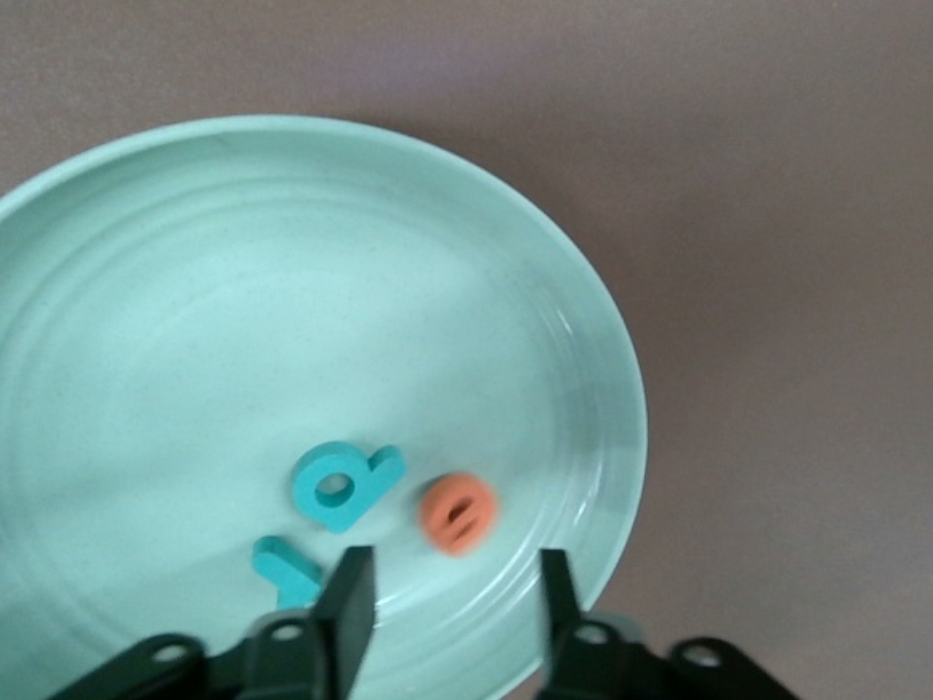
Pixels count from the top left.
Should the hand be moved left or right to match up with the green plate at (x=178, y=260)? left
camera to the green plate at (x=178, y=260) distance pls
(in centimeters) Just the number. 15.8
